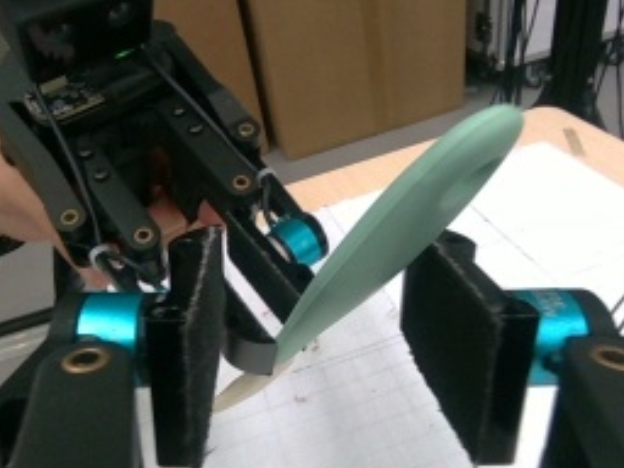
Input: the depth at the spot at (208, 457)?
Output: about 35.8 cm
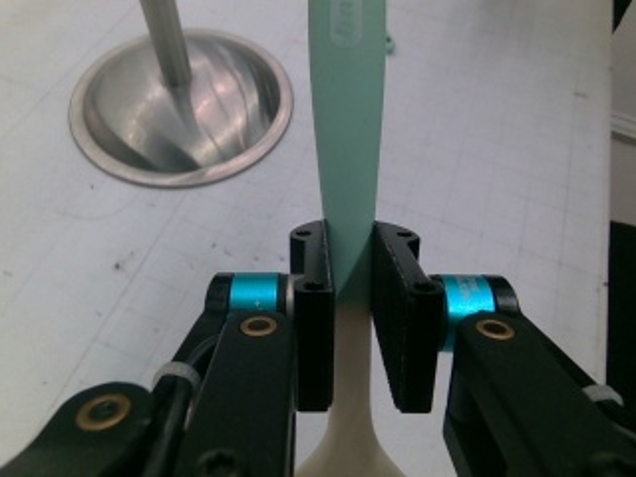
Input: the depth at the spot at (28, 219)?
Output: about 24.0 cm
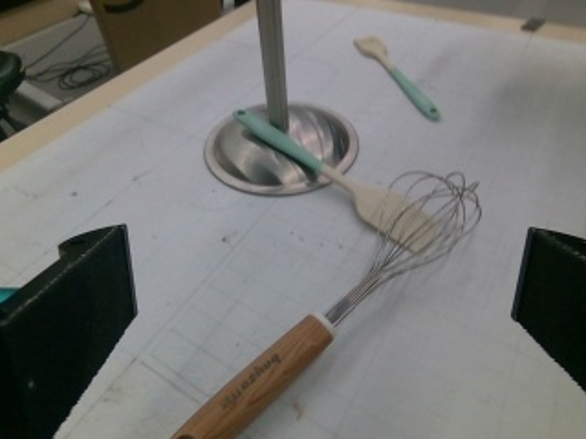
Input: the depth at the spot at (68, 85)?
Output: about 181.0 cm
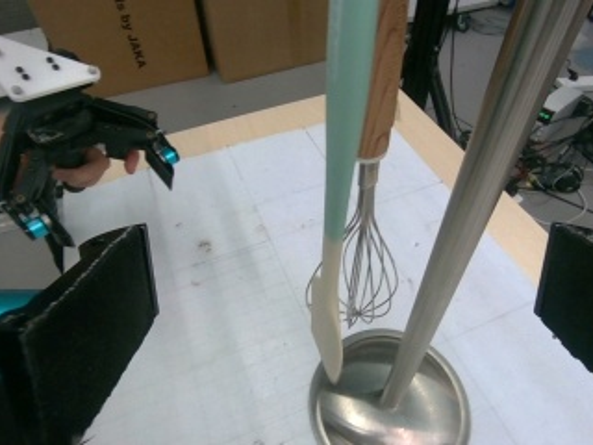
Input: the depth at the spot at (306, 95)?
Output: about 186.5 cm
